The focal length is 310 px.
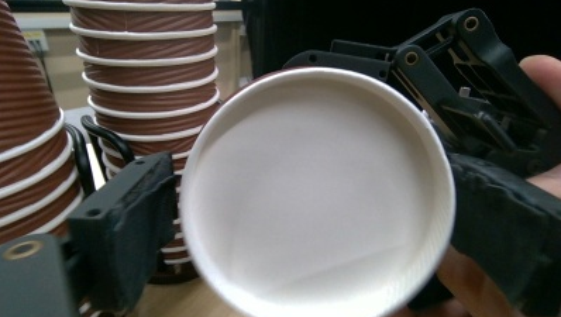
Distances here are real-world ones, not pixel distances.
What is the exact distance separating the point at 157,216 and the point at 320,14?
1.278 m

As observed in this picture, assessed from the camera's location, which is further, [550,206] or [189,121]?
[189,121]

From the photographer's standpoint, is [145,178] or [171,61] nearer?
[145,178]

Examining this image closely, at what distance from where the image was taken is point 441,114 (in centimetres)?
12.6

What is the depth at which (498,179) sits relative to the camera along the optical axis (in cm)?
7.7

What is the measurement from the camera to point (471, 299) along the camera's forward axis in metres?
0.129

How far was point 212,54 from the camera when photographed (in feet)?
0.652

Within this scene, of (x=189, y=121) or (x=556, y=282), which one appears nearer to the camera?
(x=556, y=282)

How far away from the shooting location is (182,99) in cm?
19.1

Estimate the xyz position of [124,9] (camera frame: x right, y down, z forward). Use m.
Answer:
(-0.081, -0.077, 0.157)

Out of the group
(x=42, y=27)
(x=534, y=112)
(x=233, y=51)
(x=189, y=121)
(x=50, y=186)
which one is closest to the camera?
(x=534, y=112)

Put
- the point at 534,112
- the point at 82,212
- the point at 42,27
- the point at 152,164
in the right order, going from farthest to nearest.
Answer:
the point at 42,27 > the point at 534,112 > the point at 152,164 > the point at 82,212

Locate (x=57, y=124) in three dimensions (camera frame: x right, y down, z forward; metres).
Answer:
(-0.115, -0.017, 0.155)

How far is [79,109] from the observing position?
1.428 meters

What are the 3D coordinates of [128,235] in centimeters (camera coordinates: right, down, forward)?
(-3.5, 1.8, 6.9)

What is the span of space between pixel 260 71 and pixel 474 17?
1.539 m

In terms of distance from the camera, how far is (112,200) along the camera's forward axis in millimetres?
66

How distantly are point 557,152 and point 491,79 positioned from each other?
0.123ft

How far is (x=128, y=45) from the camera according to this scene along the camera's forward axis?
16.7 centimetres

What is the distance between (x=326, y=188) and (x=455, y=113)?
0.073 m

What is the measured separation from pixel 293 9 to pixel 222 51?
0.707 m

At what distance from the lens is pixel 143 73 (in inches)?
6.89
